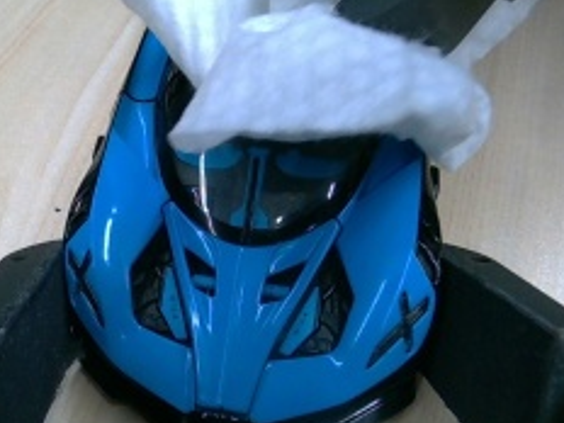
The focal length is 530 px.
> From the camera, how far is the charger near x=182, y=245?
Not in this picture.
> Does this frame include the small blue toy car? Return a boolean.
True
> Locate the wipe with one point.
x=312, y=59
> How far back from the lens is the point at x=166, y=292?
3.2 inches.
